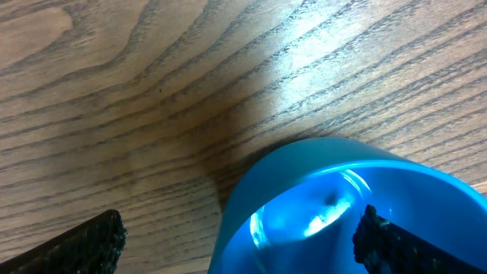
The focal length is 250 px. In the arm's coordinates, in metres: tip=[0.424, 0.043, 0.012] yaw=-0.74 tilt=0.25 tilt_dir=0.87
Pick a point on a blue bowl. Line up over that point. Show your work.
Blue bowl: pixel (303, 194)
Where the gripper would land: (242, 203)
Error right in the image ≈ 0.027 m
Error up in the image ≈ 0.006 m
Image right, in the arm's axes = (cos(yaw), sin(yaw)) = (cos(-0.74), sin(-0.74)) = (0.738, -0.674)
Image up, in the arm's axes = (-sin(yaw), cos(yaw)) = (0.674, 0.738)
Move = error right × image right + error up × image up = 0.027 × (0.738, -0.674) + 0.006 × (0.674, 0.738) = (0.024, -0.014) m
Goal = tip + move = (0.424, 0.043) + (0.024, -0.014) = (0.448, 0.029) m
Length of the move = √(0.024² + (-0.014)²) = 0.028 m
Lined up already (within 0.02 m)? 0.028 ≥ 0.02, so no
